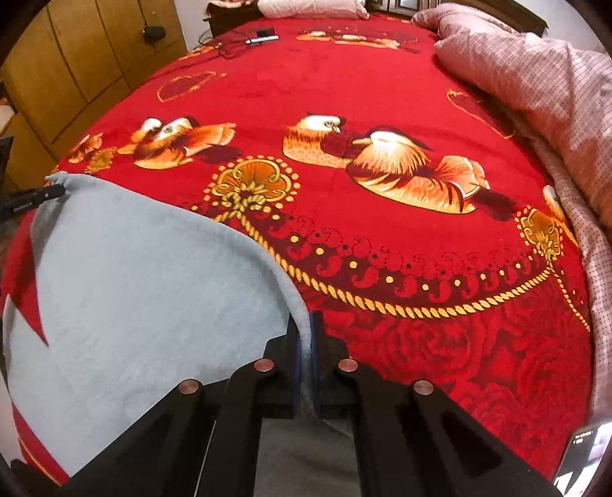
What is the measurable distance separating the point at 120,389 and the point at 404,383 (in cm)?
19.4

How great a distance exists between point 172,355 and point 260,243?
0.099 m

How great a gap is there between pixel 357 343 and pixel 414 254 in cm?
7.2

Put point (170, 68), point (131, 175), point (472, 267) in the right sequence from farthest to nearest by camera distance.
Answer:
point (170, 68)
point (131, 175)
point (472, 267)

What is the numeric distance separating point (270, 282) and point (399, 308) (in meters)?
0.082

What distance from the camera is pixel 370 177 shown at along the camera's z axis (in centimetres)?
18.9

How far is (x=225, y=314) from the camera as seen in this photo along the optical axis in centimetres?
14.1

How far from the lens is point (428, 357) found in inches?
4.87

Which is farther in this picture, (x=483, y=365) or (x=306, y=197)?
(x=306, y=197)

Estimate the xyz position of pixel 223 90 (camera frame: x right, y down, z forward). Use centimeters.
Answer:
(-13.0, -25.0, 30.7)

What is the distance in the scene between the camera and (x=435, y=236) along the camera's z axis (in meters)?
0.161

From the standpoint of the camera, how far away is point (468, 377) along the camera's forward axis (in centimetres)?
11.3

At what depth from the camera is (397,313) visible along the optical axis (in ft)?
0.455

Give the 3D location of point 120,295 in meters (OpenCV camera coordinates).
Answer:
(-0.148, 0.036, 0.150)

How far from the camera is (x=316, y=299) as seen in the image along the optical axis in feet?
0.480

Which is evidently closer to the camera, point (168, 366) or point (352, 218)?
point (168, 366)

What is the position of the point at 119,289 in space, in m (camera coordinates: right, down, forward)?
(-0.151, 0.032, 0.151)

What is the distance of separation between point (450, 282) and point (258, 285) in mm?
129

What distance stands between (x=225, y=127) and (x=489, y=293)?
0.302 m

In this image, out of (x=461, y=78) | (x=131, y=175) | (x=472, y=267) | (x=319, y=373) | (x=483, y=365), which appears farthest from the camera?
(x=461, y=78)

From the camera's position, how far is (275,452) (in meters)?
0.102

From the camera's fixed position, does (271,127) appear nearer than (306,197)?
No

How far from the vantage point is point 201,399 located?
6.2 cm
